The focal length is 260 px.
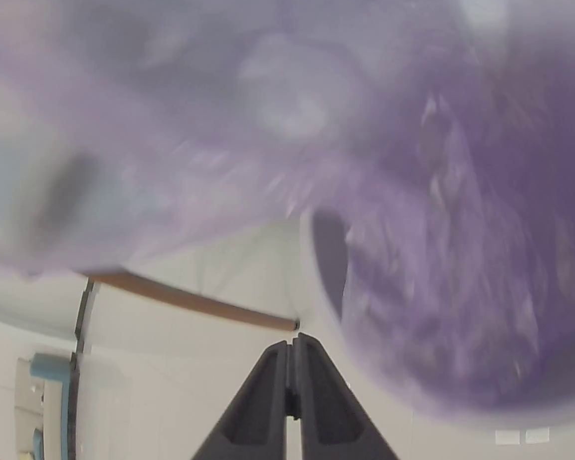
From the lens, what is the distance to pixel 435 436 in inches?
9.23

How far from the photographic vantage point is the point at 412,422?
261 mm

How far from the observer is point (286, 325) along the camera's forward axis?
1.397 ft

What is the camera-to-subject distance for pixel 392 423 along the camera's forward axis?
10.91 inches

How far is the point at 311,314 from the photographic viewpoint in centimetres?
43.3

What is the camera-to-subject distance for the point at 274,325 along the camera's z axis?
0.415 m

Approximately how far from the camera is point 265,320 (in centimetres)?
40.3

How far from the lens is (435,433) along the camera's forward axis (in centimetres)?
23.6

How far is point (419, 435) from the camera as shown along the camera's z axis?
248 millimetres
